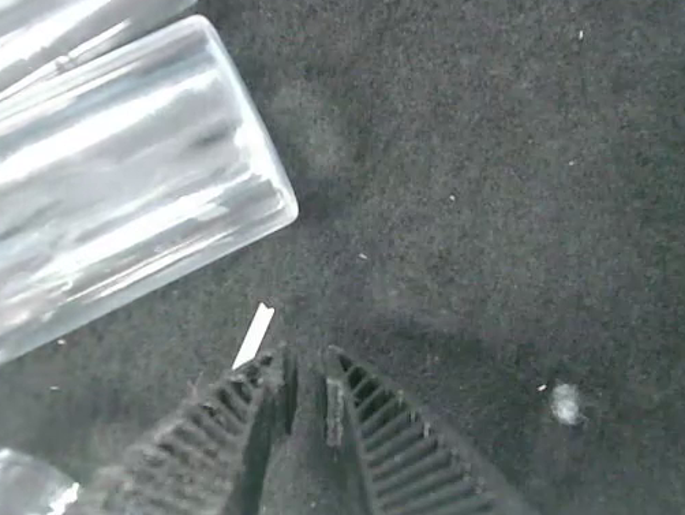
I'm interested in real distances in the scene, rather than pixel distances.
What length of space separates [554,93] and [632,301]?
5.0 centimetres

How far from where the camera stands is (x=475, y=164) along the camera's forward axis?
0.467ft

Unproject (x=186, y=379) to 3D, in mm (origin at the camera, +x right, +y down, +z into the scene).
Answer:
(-35, 27, 139)

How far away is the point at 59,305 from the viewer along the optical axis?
139 mm

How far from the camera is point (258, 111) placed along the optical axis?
0.143m

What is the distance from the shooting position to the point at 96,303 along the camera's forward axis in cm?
14.0

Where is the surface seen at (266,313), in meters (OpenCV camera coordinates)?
(-0.017, 0.013, 0.140)

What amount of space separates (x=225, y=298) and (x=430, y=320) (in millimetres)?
47

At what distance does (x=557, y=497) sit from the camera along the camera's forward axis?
137 mm

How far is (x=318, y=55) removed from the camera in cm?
14.4

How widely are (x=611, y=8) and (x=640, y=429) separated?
3.77 inches

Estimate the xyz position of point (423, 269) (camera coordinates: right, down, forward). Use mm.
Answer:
(19, 3, 141)

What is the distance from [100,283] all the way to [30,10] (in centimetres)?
6.4

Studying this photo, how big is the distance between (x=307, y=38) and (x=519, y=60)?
49 millimetres

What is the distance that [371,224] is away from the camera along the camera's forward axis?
0.142 m

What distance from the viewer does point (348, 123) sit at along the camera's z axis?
143 millimetres

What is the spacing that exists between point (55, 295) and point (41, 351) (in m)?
0.014

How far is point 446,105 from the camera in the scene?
5.64 inches
